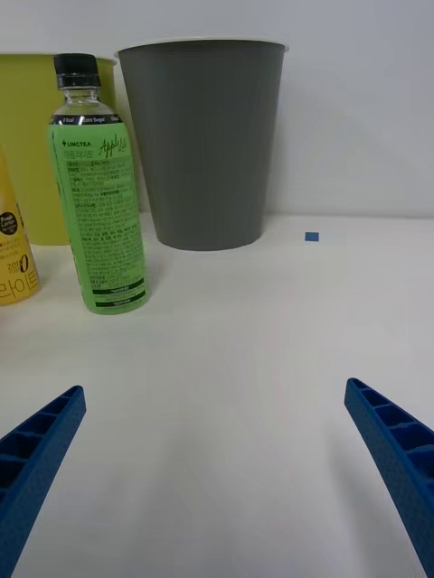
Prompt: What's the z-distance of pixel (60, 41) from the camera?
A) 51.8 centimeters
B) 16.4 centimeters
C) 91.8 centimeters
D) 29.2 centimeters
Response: A) 51.8 centimeters

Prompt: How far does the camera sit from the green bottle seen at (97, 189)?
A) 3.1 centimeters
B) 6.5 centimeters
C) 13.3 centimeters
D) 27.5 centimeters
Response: D) 27.5 centimeters

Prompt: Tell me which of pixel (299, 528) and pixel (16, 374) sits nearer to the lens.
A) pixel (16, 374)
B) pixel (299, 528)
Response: B) pixel (299, 528)

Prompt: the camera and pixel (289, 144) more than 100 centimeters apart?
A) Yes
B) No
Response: B) No

